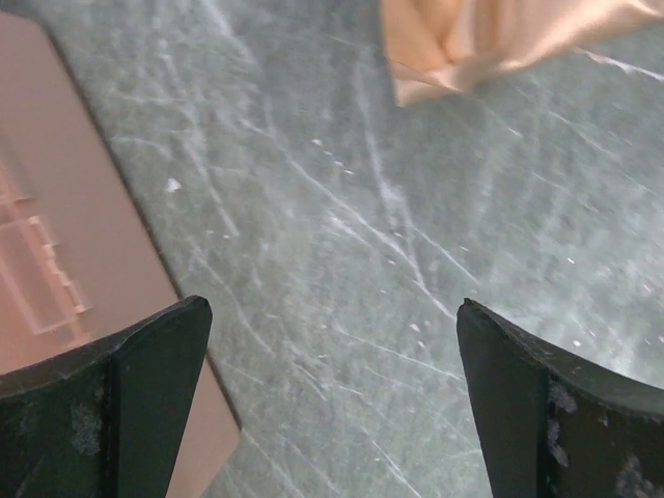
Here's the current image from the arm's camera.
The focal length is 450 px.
The distance from the camera to pixel <93, 249> is 0.327 m.
The distance from the camera to pixel <663, 27> is 0.211 m.
The distance from the camera to pixel <562, 467> is 0.074 m.
